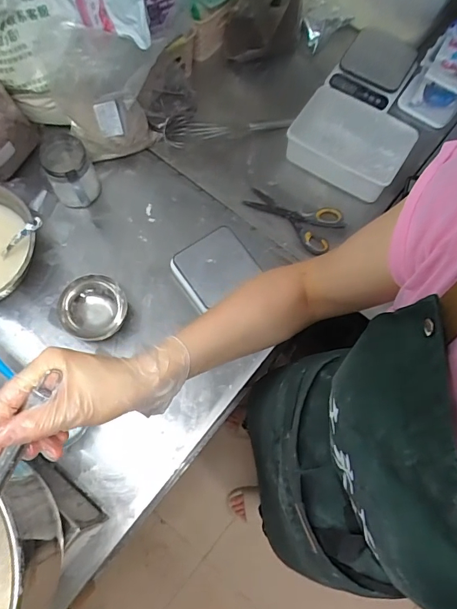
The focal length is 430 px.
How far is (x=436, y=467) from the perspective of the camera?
26.3cm

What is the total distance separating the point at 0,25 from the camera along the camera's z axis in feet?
2.26

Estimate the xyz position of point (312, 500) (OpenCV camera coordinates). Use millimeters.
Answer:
(106, 248, 537)

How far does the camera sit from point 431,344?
0.29 metres

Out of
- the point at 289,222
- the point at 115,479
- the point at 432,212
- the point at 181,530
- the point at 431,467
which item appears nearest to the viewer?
the point at 431,467

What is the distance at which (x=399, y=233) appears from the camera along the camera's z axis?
338 mm

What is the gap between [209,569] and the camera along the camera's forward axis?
131.0 cm

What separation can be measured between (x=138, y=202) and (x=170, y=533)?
1074 mm

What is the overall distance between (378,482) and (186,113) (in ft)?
2.54

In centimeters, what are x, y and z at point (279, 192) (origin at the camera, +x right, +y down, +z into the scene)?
(10.0, -22.1, 85.7)

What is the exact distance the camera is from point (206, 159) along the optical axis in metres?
0.89

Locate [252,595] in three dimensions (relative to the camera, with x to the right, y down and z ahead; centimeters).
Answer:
(7.5, 89.8, 130.2)

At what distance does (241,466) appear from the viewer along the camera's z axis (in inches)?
56.74

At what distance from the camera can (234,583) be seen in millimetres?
1308

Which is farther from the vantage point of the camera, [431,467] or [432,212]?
[432,212]

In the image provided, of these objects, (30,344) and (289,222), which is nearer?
(30,344)

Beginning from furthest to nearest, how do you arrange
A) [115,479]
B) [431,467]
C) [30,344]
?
[30,344] > [115,479] > [431,467]

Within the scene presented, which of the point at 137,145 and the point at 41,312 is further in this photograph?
the point at 137,145

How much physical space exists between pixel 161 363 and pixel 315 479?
11.18 inches

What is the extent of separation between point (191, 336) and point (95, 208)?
0.54 metres

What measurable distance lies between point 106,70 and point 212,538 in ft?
4.44

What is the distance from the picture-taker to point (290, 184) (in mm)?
865

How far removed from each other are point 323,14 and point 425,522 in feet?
3.42
